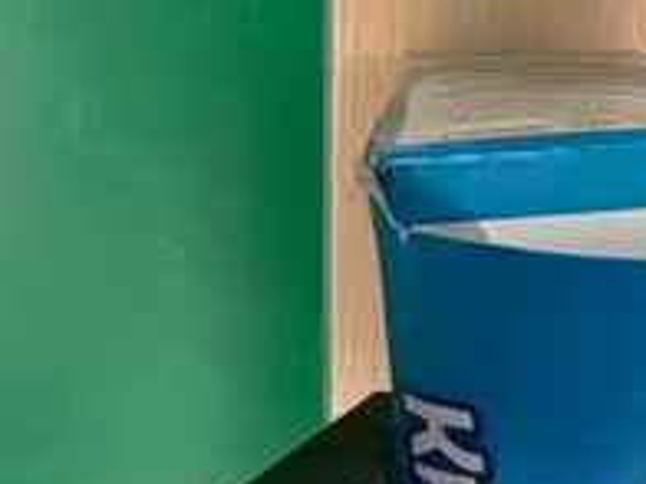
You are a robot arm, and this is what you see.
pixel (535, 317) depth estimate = 3.3 inches
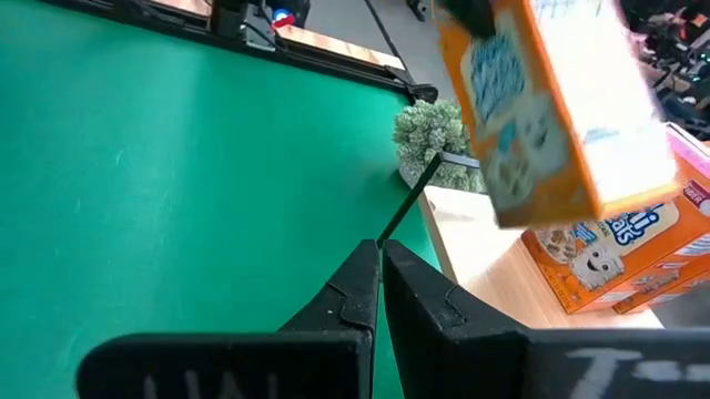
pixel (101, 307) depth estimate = 11.2 inches
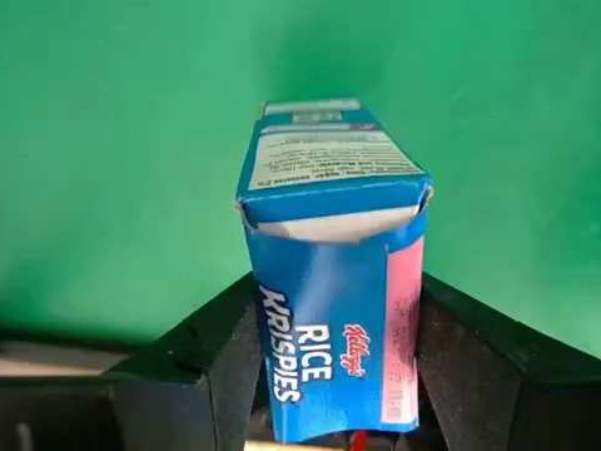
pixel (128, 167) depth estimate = 10.1 inches
